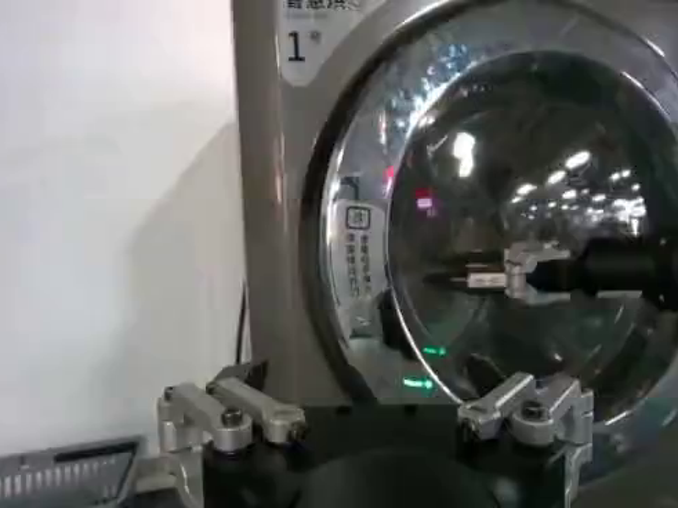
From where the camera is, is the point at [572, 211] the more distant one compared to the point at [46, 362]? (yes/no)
no
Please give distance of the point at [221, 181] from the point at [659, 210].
92.6 cm
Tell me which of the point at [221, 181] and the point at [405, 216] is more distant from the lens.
the point at [221, 181]
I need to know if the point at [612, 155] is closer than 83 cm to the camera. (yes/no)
yes
